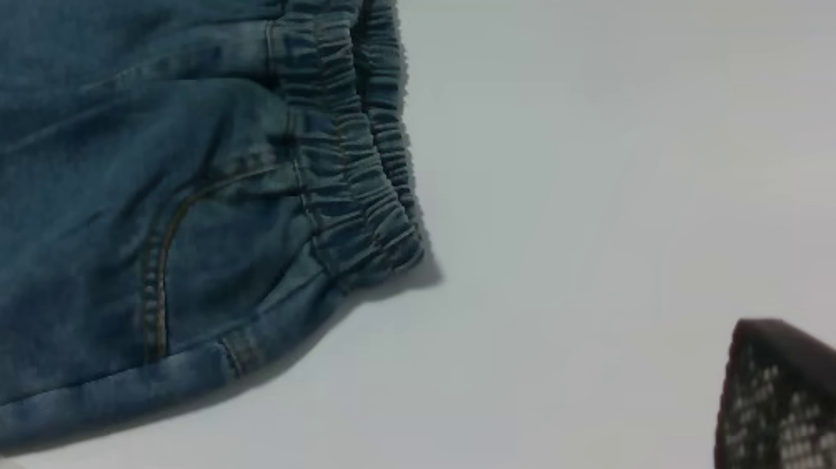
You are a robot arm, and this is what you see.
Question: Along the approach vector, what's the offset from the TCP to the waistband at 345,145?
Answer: 33.5 cm

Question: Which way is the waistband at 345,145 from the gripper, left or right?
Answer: right

